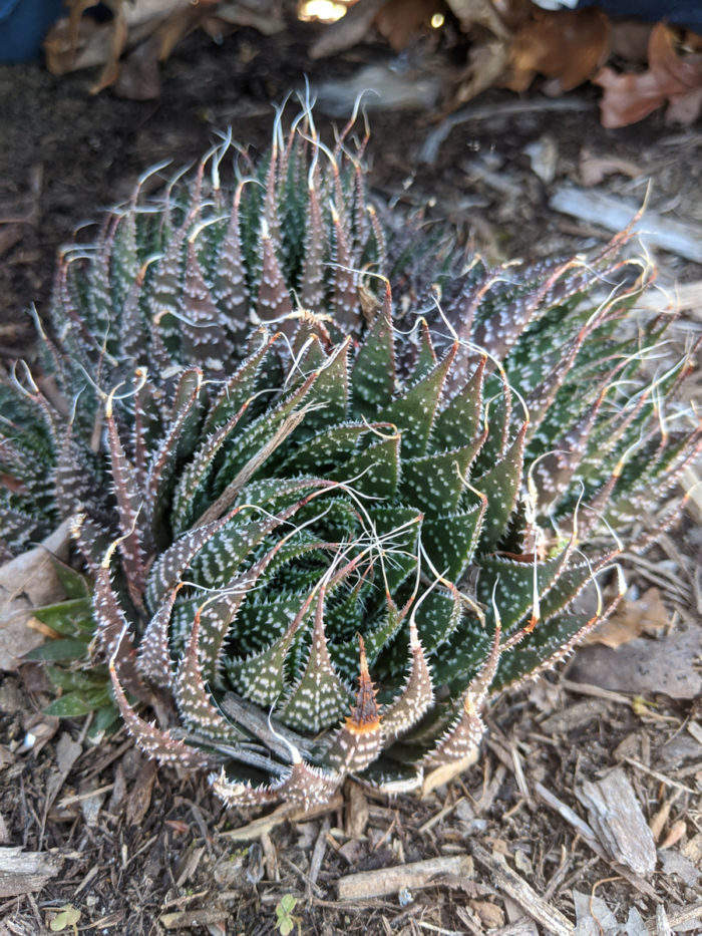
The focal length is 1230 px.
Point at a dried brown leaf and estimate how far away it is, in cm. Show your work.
Pixel: (560, 48)
Opposite edges: (509, 71), (609, 25)
Size in the image = √((609 − 509)² + (71 − 25)²) = 110 px
Physical size ≈ 5.5 cm
Depth = focal length × physical size ÷ size in the image = 1230 × 5.5 ÷ 110 = 61.5 cm
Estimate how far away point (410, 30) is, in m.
0.63
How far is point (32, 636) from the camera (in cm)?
41.5
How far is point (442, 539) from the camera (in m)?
0.39
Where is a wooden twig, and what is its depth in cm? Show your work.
Pixel: (402, 877)
Opposite edges: (338, 890), (471, 863)
Size in the image = √((471 − 338)² + (890 − 863)²) = 136 px
Physical size ≈ 4.4 cm
Depth = focal length × physical size ÷ size in the image = 1230 × 4.4 ÷ 136 = 39.8 cm
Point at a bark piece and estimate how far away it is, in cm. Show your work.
Pixel: (619, 822)
Opposite edges: (598, 781), (648, 874)
Size in the image = √((648 − 598)² + (874 − 781)²) = 106 px
Physical size ≈ 3.6 cm
Depth = focal length × physical size ÷ size in the image = 1230 × 3.6 ÷ 106 = 41.8 cm
